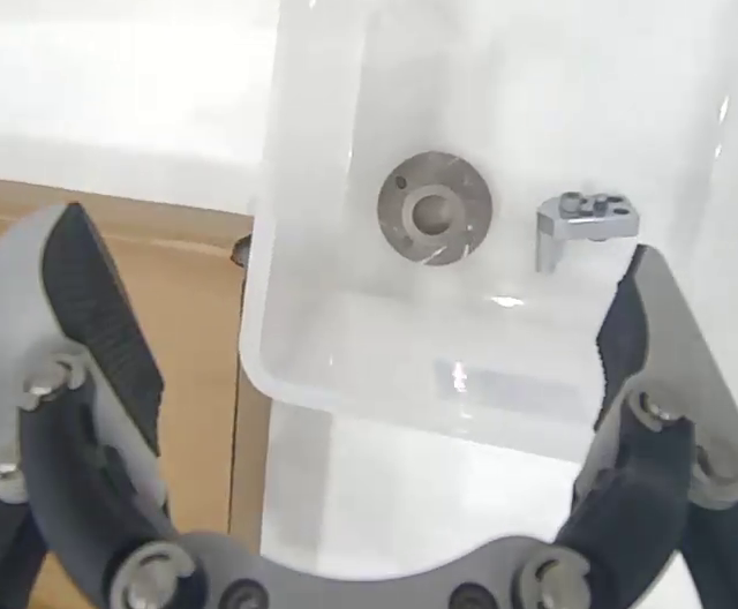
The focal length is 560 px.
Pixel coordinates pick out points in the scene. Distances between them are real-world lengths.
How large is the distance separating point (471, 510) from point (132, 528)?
0.898 feet

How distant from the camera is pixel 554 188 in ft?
0.861

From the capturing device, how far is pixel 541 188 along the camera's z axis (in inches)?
10.35

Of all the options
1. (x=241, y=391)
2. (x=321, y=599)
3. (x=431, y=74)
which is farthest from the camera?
(x=241, y=391)

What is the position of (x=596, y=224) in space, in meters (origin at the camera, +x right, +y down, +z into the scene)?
(0.098, -0.035, 0.241)

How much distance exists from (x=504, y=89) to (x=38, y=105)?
24.4 cm

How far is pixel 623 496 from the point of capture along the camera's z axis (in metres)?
0.079

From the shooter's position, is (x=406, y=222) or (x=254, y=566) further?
(x=406, y=222)

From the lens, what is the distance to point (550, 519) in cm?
31.6

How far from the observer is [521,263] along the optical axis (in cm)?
27.6

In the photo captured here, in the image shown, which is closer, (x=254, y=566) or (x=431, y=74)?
(x=254, y=566)

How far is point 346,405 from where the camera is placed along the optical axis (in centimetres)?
20.5

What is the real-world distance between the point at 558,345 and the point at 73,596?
354 millimetres

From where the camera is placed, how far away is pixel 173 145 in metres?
0.274

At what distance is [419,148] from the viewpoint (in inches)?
10.35

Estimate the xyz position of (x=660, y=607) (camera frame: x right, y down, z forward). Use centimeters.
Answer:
(16.0, 16.6, 32.9)

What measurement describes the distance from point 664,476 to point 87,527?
77 mm
